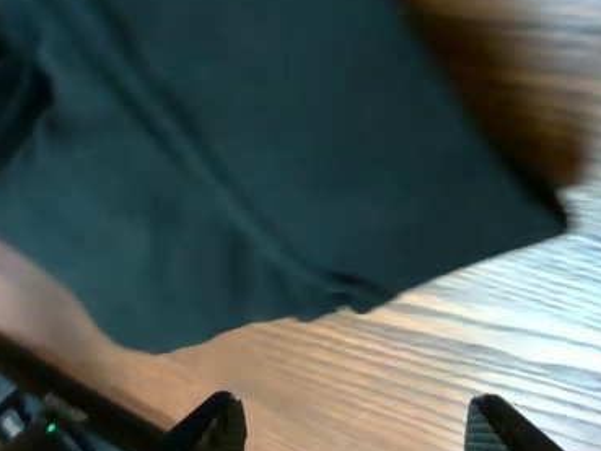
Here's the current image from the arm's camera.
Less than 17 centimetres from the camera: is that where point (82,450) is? No
